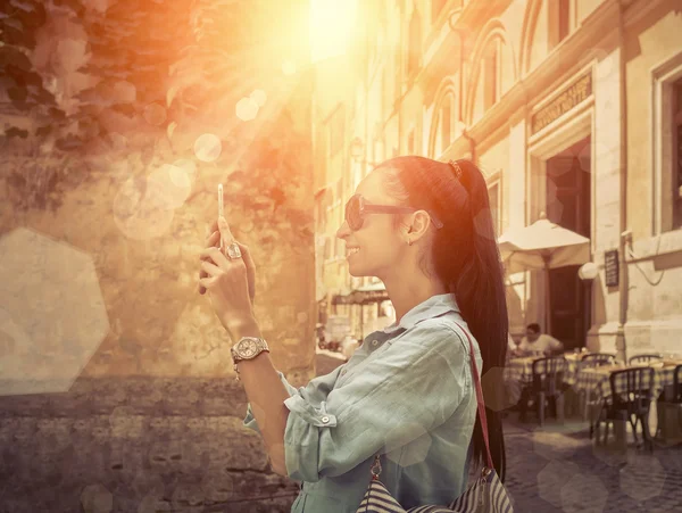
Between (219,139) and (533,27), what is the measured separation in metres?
14.1

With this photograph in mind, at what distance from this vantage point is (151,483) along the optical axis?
3.70 metres

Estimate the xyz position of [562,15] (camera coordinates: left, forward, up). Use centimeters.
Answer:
(-495, 1525, 539)

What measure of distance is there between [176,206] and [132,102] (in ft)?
2.07

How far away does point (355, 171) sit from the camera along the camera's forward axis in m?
39.2

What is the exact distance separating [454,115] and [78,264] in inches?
782

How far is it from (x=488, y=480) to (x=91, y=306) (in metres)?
2.90

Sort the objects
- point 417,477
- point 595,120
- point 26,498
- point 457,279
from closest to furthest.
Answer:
point 417,477 → point 457,279 → point 26,498 → point 595,120

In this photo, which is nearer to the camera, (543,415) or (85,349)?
(85,349)

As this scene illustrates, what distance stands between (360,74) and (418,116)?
1442cm

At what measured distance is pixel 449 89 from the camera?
2272 centimetres

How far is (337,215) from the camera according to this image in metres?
44.8

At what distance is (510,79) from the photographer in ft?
56.9

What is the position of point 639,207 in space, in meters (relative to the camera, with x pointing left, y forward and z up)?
(-5.03, 11.50, 0.82)

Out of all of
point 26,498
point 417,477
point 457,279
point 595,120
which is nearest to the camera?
point 417,477

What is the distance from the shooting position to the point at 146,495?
3.68m

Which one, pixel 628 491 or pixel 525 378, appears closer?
pixel 628 491

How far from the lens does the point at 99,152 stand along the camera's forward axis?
151 inches

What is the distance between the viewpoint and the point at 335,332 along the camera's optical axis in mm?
28469

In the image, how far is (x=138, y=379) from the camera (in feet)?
12.5

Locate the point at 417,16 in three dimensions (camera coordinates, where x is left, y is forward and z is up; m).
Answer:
(-3.09, 27.45, 9.66)

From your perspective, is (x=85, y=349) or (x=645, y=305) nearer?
(x=85, y=349)

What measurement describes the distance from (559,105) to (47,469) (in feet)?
44.4
